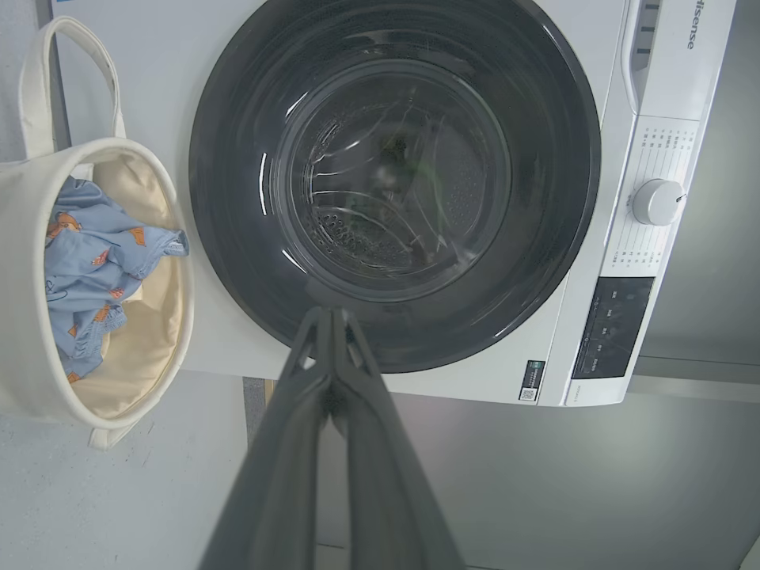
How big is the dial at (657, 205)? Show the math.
True size ~ 4.8 cm
Endpoints: (655, 224), (662, 179)
Apparent size = sqrt((662 - 655)**2 + (224 - 179)**2) = 46 px
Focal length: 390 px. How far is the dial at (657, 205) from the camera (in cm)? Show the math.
Depth = focal length * true size / apparent size = 390 * 4.8 / 46 = 40.7 cm
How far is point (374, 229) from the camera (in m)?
0.534
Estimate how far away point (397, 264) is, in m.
0.528
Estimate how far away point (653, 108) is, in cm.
38.9
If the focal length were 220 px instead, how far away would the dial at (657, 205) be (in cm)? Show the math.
Depth = focal length * true size / apparent size = 220 * 4.8 / 46 = 23.0 cm
